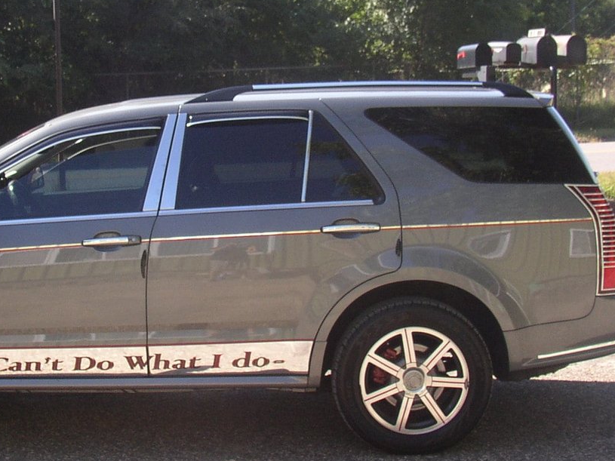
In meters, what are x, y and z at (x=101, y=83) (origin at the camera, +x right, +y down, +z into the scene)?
(-5.61, -4.01, 26.95)

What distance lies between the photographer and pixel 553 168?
205 inches

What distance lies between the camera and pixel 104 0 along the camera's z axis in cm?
2616

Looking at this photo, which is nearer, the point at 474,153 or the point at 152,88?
the point at 474,153

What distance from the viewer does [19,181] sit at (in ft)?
16.5

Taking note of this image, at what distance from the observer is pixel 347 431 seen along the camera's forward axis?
17.9 feet

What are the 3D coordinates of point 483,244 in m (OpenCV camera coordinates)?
(0.85, 0.07, 5.02)

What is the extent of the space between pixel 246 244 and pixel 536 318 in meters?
1.48

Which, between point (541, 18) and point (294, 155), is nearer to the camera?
point (294, 155)

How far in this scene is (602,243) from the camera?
17.0ft

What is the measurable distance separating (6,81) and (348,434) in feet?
71.1

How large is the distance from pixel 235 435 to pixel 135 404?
2.76ft

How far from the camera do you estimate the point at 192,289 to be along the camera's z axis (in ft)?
15.9

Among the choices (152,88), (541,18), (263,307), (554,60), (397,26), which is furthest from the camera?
(541,18)

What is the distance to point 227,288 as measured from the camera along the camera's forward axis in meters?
4.86

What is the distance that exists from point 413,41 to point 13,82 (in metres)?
12.9

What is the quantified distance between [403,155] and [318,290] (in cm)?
81

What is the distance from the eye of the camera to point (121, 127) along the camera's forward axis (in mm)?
5120

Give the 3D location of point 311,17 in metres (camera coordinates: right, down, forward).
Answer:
(0.11, -6.39, 30.11)

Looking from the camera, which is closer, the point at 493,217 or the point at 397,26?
the point at 493,217

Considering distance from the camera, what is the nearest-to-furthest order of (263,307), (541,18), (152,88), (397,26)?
1. (263,307)
2. (152,88)
3. (397,26)
4. (541,18)

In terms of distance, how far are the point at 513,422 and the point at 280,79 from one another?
22.0 metres

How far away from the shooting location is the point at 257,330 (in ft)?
16.1
